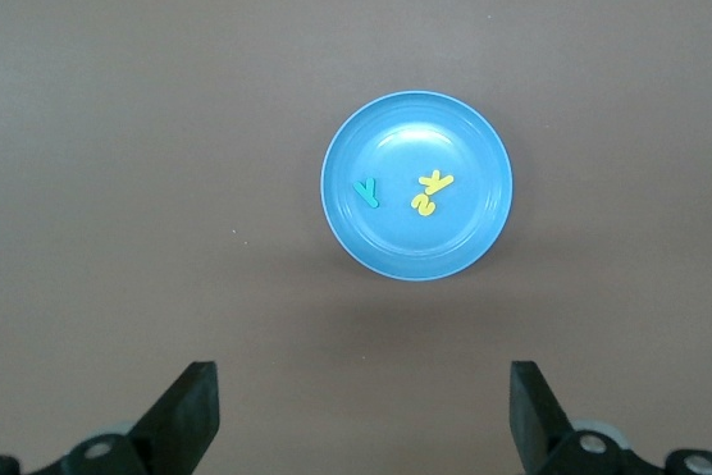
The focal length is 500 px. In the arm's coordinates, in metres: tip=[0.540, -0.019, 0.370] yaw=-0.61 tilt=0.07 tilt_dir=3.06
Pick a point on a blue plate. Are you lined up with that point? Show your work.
Blue plate: pixel (416, 178)
Where the gripper would land: (407, 200)
Offset right in the image ≈ 0.011 m
Offset up in the image ≈ 0.023 m
Image right, in the arm's axes = (cos(yaw), sin(yaw)) = (cos(-0.61), sin(-0.61)) = (0.820, -0.573)
Image up, in the arm's axes = (-sin(yaw), cos(yaw)) = (0.573, 0.820)
Move = offset right × image right + offset up × image up = 0.011 × (0.820, -0.573) + 0.023 × (0.573, 0.820) = (0.022, 0.013) m
Goal = tip + move = (0.540, -0.019) + (0.022, 0.013) = (0.562, -0.006) m
Length of the move = √(0.022² + 0.013²) = 0.026 m
Lined up (within 0.02 m)? 0.026 ≥ 0.02, so no
